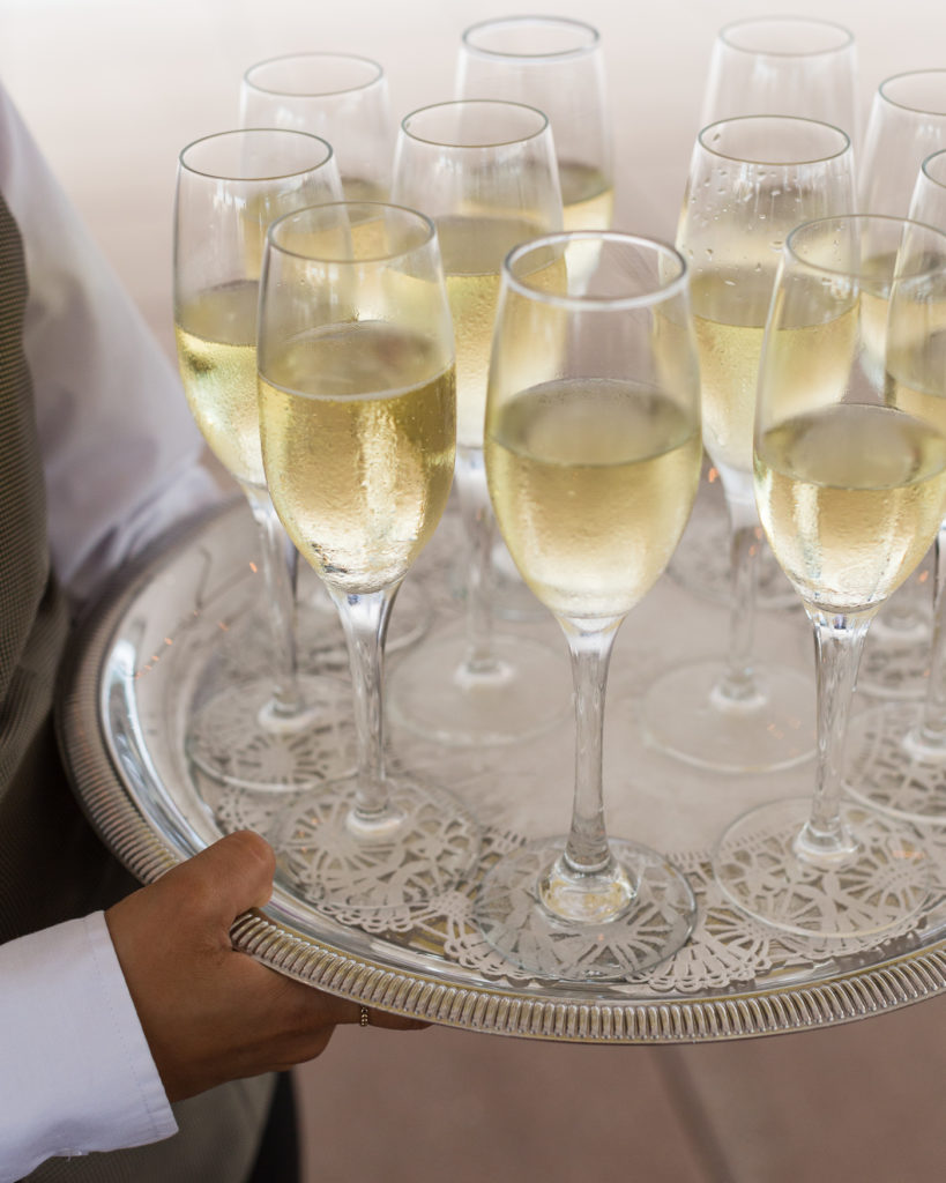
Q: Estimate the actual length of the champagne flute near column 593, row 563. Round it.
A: 20 centimetres
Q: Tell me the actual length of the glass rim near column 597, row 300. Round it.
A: 5 centimetres
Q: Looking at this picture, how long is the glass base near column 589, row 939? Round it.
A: 6 centimetres
